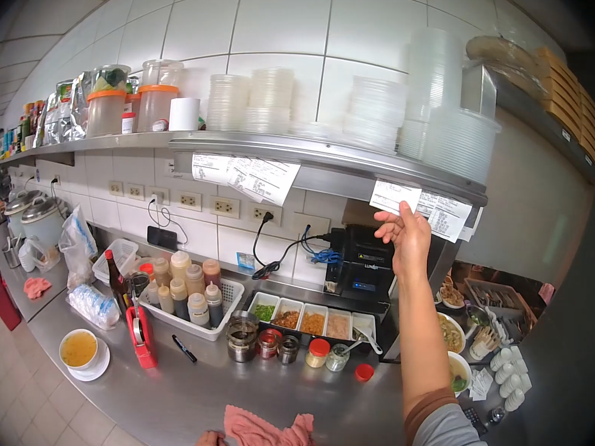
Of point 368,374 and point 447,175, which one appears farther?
point 368,374

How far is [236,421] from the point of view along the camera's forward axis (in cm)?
42.9

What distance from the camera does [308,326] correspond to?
30.40 inches

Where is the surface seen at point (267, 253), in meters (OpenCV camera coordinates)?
(-0.104, 0.108, 0.817)

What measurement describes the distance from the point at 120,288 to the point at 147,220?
364 millimetres

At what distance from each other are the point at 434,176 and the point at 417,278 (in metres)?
0.172

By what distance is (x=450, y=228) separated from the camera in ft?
1.203

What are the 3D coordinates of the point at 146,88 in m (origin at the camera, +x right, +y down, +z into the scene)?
(-0.469, -0.438, 0.535)

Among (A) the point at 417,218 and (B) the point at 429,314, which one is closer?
(B) the point at 429,314

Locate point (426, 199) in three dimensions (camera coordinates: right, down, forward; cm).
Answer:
(22.3, -4.3, 35.9)

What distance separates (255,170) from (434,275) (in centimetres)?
50.9

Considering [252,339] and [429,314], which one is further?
[252,339]

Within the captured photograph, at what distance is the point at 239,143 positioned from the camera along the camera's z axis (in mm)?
384

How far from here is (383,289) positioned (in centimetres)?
55.2

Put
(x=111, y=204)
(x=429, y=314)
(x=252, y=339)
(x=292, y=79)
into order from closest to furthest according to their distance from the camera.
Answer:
1. (x=429, y=314)
2. (x=292, y=79)
3. (x=252, y=339)
4. (x=111, y=204)

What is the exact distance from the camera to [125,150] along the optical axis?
2.532 ft

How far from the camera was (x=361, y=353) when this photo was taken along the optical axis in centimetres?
68.6

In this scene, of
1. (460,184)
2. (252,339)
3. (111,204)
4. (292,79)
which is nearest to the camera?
(460,184)

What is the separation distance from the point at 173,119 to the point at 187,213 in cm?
47.6

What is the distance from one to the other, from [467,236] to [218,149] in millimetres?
608

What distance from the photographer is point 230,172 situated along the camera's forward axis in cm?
40.3

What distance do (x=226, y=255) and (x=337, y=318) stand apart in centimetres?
47.5

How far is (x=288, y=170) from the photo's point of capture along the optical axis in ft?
1.264
